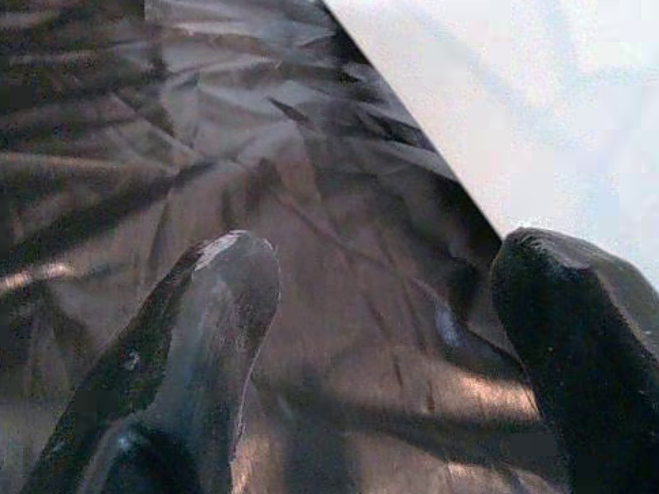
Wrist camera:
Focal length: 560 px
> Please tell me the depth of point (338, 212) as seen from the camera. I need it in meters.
0.261 m
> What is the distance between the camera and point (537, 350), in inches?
3.3 in
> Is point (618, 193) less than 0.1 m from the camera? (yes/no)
no
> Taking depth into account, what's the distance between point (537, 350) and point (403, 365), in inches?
4.4 in
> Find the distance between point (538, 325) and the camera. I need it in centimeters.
8.4 cm
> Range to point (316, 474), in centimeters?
15.9 cm
